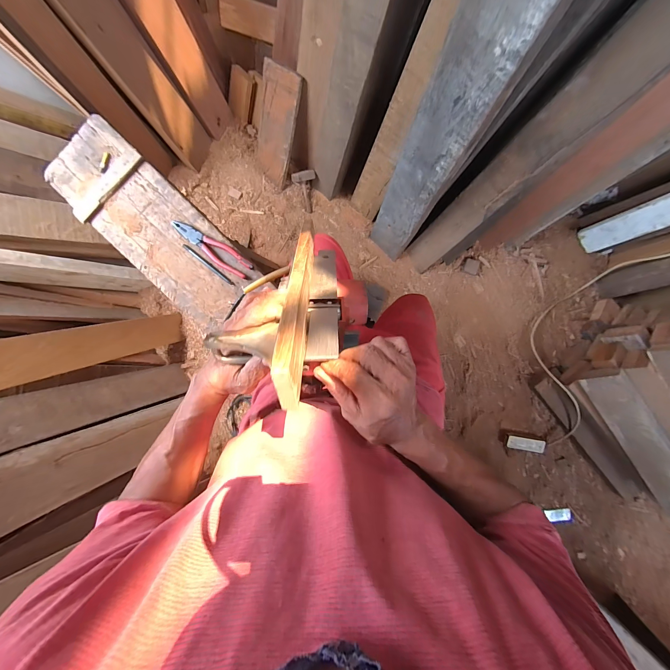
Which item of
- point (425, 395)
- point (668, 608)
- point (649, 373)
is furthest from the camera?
point (668, 608)

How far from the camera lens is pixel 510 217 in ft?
3.63

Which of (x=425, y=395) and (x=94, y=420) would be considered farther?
(x=94, y=420)

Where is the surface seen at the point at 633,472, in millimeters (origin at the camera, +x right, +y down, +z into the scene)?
(1217, 561, 1199)

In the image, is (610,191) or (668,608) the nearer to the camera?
(610,191)

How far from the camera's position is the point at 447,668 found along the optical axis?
0.17 m

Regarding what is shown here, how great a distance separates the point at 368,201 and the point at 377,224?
0.09 metres

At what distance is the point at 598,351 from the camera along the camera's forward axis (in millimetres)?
1066

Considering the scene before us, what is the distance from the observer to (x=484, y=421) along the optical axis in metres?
1.30

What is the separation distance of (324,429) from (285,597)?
16.8 cm

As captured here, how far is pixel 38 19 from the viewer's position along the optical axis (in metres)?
0.67

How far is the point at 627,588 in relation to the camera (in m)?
1.30

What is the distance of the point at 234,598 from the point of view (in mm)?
186

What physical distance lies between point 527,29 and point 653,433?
1.32m

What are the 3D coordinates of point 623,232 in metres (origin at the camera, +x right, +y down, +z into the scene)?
(1.102, -0.392, 1.126)

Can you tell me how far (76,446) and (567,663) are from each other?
2.847 ft

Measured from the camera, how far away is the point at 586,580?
1355 millimetres

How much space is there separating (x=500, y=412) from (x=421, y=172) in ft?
3.43

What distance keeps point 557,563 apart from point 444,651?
0.653ft

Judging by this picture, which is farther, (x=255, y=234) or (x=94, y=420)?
(x=255, y=234)

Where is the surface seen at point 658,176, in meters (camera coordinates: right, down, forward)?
(1.123, -0.551, 1.023)

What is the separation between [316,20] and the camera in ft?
2.47

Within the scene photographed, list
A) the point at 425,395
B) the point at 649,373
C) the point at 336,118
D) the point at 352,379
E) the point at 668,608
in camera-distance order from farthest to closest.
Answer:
the point at 668,608
the point at 649,373
the point at 336,118
the point at 425,395
the point at 352,379
